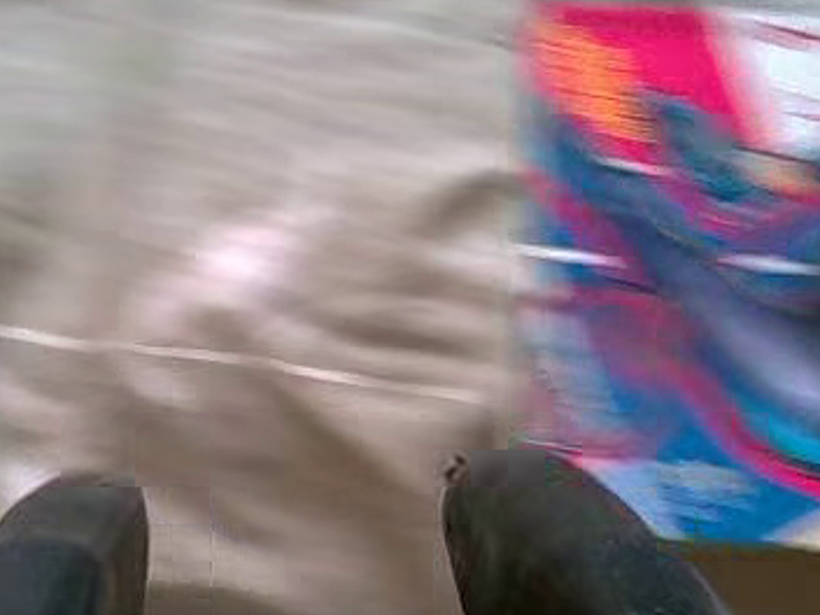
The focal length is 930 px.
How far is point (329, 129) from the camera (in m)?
0.249
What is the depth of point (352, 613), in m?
0.265
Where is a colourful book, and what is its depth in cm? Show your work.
Position in the image: (774, 276)
Opposite edges: (775, 15), (775, 543)
Span in the image = 543 - 15 = 528 px
Physical span ≈ 13.8 cm
Depth = focal length × physical span / span in the image = 930 × 13.8 / 528 = 24.3 cm
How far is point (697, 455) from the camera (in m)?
0.238
